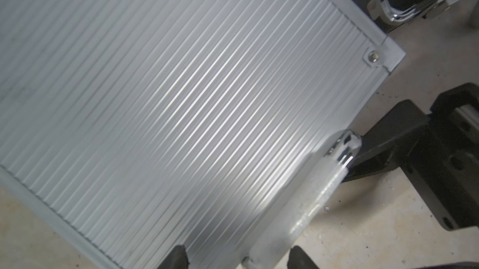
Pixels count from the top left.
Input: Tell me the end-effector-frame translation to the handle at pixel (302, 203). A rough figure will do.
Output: Right: 4 cm, then up: 2 cm, then forward: 1 cm
